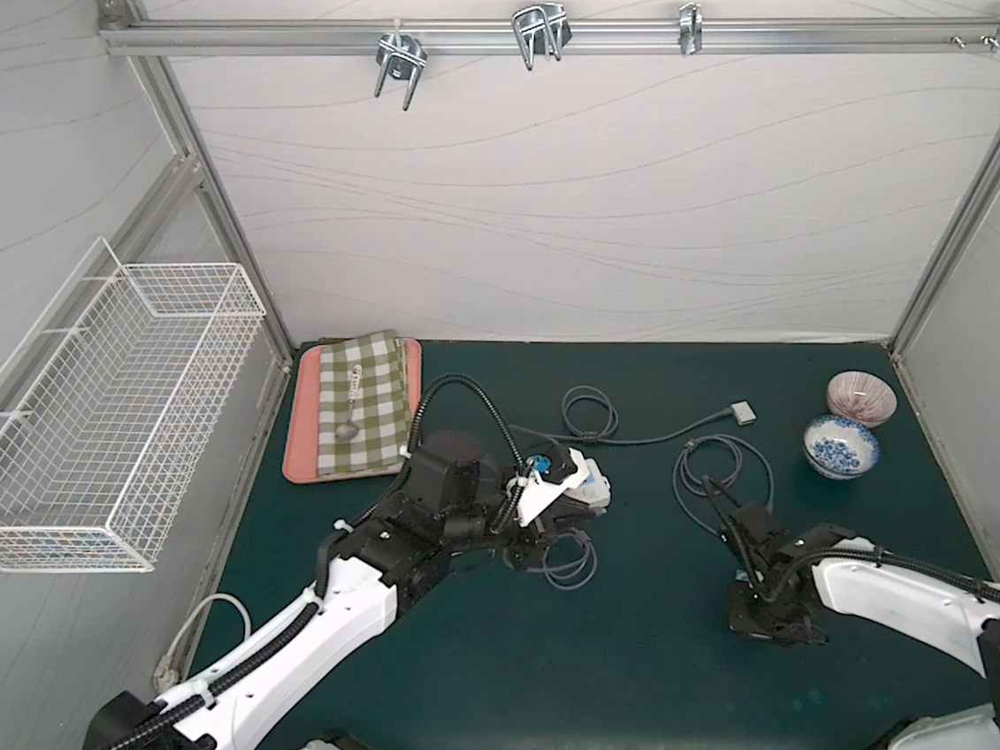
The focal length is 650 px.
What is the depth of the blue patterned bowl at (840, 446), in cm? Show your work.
Edges: (814, 420), (866, 473)
Actual span ≈ 11.6 cm
Apparent span = √((866 - 814)² + (473 - 420)²) = 74 px
Depth = focal length · actual span / apparent span = 650 · 11.6 / 74 = 101.9 cm
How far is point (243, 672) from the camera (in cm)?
45.4
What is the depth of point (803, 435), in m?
1.040
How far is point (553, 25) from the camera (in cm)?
76.2
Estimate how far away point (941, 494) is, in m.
1.054
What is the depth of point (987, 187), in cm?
99.2
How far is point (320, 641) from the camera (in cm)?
49.1
